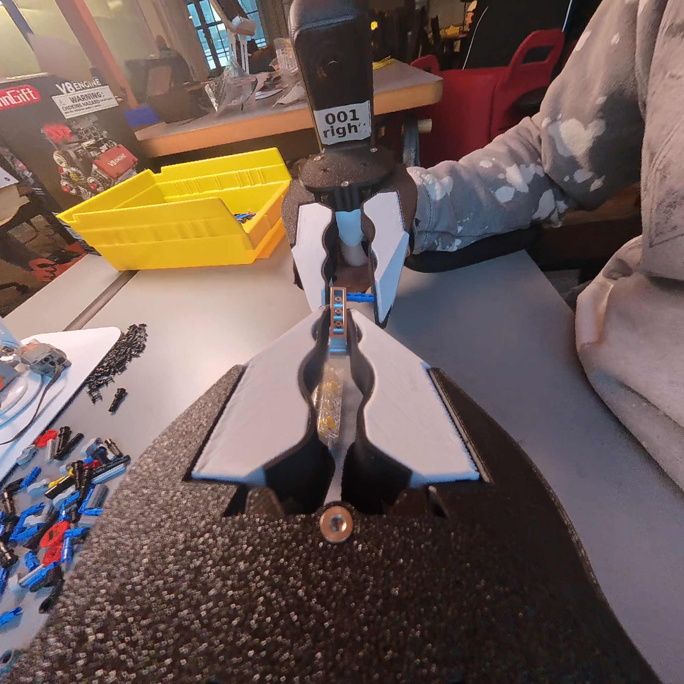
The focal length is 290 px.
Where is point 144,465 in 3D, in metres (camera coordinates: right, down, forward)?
(-0.045, 0.028, 0.066)

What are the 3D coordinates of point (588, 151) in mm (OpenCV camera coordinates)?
(228, -177, 266)

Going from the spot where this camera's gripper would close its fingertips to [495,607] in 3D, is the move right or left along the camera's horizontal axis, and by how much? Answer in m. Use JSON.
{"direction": "right", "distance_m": 0.023}

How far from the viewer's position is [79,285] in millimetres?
482

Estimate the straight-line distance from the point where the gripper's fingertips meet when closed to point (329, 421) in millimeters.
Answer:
91

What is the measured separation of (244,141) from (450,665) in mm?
755

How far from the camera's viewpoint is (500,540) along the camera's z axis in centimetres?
5.4

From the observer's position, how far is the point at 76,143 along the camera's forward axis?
1.598 ft

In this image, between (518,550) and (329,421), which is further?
(329,421)

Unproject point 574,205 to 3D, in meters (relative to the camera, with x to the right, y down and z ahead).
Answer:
(0.258, -0.151, 0.319)

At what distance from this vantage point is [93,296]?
450 millimetres

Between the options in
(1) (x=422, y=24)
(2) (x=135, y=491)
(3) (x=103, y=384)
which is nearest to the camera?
(2) (x=135, y=491)

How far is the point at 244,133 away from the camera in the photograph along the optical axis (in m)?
0.569

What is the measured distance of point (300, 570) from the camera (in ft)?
0.151

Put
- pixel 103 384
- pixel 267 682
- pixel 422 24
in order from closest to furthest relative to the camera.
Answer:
1. pixel 267 682
2. pixel 103 384
3. pixel 422 24

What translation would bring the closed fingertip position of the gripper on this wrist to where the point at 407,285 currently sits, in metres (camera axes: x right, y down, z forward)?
(0.077, -0.053, 0.188)

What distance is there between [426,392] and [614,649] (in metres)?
0.056

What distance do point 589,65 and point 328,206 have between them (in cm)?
25.9

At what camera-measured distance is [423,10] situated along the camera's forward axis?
3.709m

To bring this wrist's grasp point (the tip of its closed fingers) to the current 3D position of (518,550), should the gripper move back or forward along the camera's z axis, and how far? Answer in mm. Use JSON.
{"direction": "back", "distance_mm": 100}

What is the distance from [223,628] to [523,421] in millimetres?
222

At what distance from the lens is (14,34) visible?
9.128 feet

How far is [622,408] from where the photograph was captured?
185 mm

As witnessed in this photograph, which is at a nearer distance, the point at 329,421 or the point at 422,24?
the point at 329,421

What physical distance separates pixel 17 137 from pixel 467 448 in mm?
714

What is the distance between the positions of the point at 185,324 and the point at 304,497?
269 millimetres

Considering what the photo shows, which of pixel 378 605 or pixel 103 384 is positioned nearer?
pixel 378 605
